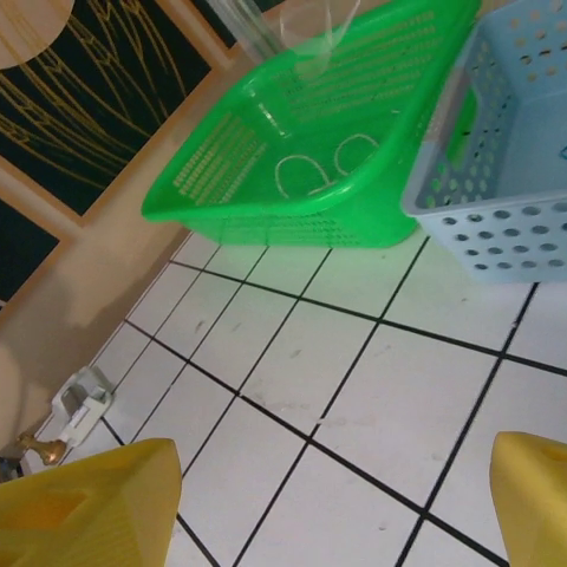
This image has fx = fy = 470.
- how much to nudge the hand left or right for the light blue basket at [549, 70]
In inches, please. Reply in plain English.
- 7.0 in to the right, approximately.
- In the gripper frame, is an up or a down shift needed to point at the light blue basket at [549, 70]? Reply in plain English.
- You'd move up.
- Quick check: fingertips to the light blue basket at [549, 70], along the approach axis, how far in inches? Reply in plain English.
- I'd say 13.3 in.
